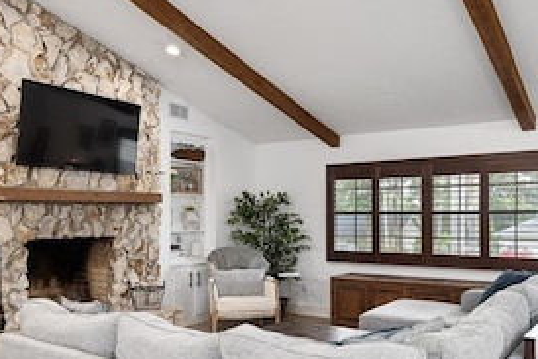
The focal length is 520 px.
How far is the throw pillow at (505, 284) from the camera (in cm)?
344.6
